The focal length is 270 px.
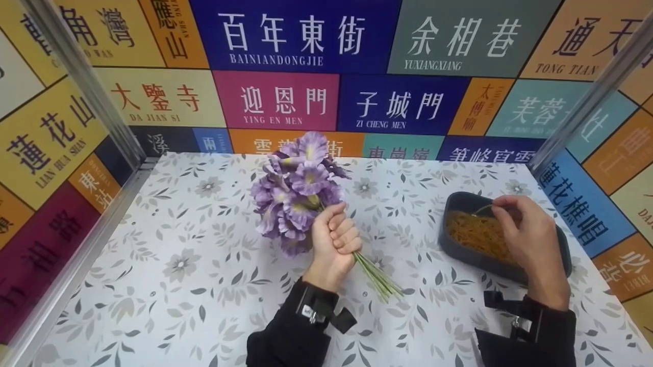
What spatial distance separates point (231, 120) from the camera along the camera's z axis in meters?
0.741

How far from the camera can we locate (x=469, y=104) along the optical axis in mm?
682

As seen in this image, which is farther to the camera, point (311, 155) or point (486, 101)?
point (486, 101)

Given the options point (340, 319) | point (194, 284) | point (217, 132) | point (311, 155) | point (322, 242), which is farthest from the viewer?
point (217, 132)

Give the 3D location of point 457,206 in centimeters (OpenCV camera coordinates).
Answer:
(33.1, 4.5, 64.5)

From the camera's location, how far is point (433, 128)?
2.432 feet

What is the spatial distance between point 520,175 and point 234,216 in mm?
808

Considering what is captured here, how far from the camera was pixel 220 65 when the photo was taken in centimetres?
62.8

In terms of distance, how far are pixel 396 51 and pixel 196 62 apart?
45.7 cm

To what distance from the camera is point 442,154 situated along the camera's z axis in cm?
80.3

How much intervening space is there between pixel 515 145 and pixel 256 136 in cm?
75.0

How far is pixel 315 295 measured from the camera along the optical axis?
0.397 m

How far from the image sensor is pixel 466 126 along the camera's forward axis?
28.75 inches

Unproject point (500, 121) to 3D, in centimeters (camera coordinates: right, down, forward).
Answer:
(47.9, -17.6, 71.4)

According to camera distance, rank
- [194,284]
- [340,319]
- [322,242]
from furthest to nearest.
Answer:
[194,284]
[322,242]
[340,319]

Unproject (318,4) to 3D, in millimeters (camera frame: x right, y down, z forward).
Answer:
(-3, -360, 527)

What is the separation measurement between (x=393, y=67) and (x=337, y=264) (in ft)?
1.537

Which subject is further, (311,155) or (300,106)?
(300,106)

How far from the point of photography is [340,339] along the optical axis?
48.8 centimetres

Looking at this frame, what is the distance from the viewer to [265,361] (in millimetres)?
372

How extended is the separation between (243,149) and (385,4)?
51.8 centimetres

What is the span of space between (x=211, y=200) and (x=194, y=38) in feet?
1.225

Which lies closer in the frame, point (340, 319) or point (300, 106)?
point (340, 319)
